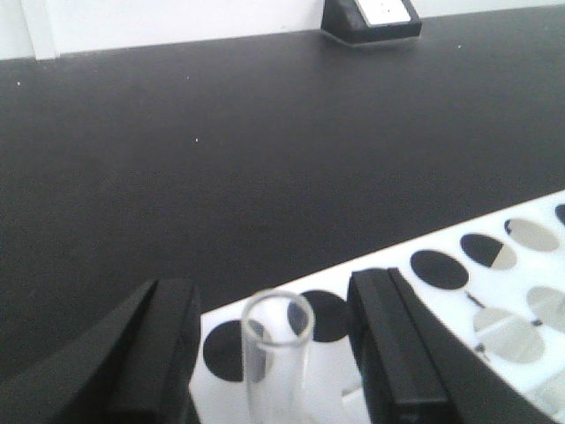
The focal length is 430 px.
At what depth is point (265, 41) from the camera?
27.88 inches

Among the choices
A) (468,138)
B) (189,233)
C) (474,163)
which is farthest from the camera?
(468,138)

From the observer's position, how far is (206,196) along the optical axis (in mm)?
377

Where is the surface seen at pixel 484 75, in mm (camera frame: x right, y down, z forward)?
(308, -175, 640)

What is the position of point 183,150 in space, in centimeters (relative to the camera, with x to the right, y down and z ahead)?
(-9.0, -4.5, 43.5)

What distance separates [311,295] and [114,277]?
177 millimetres

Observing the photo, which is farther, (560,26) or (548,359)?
(560,26)

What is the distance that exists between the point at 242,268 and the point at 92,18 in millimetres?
465

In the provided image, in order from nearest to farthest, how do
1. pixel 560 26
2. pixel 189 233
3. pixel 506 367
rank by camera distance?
pixel 506 367
pixel 189 233
pixel 560 26

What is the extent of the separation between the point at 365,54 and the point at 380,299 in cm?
64.6

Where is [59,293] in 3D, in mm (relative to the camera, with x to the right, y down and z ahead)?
(-140, 64, 288)

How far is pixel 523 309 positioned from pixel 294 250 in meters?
0.175

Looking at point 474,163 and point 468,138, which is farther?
point 468,138

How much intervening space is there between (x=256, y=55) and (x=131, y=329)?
61.8 centimetres

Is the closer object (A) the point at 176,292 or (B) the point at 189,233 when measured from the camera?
(A) the point at 176,292

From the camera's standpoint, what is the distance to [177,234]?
13.29 inches

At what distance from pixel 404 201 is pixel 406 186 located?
0.025 metres

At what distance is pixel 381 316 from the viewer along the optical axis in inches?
3.69

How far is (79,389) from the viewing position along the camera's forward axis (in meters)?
0.068

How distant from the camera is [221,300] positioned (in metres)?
0.287

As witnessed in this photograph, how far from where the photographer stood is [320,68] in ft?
2.069

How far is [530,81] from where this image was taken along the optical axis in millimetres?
628

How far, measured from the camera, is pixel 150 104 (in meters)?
0.511
